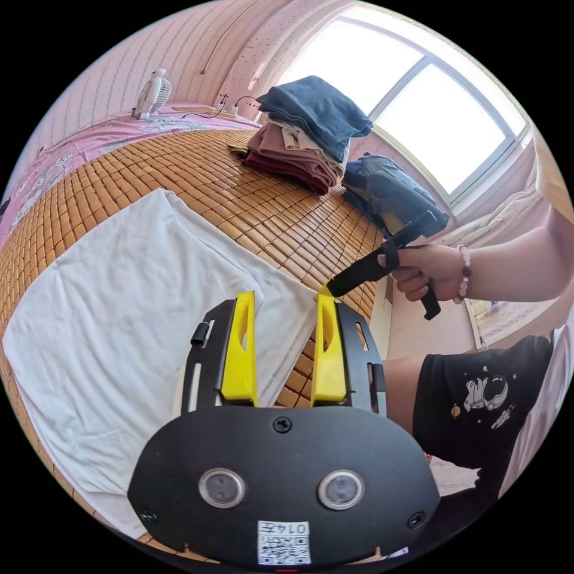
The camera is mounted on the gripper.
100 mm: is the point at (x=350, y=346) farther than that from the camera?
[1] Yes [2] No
2
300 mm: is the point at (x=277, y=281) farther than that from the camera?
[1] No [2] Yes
1
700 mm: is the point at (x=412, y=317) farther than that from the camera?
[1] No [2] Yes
2
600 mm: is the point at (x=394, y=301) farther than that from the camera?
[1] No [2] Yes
2
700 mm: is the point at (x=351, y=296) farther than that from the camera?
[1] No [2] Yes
1
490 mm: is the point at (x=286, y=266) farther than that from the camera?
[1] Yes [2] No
2
